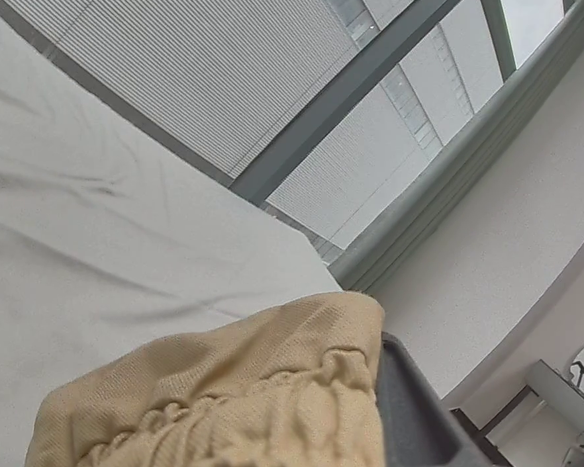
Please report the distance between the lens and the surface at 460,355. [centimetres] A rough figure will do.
173
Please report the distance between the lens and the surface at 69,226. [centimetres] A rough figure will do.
49
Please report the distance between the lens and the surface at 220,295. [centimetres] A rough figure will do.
71
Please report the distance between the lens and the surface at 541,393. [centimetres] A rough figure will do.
168
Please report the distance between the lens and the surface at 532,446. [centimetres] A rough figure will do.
186
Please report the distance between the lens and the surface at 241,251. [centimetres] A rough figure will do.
98
